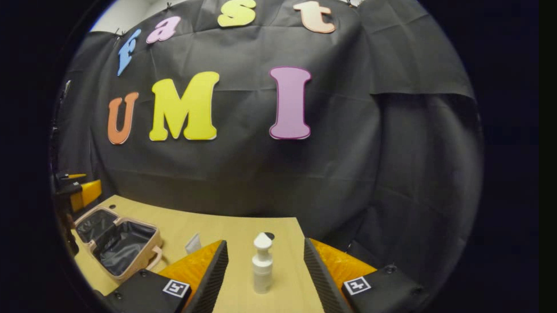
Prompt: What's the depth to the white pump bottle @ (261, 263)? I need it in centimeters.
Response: 33.0 centimeters

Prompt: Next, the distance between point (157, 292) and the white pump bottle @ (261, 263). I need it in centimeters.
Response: 33.7 centimeters

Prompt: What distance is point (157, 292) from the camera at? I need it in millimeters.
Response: 48 millimeters

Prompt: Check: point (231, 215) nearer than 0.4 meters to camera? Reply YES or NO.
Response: NO

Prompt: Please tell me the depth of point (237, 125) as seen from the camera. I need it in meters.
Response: 0.711 meters

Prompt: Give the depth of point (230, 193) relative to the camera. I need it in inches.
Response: 29.7 inches

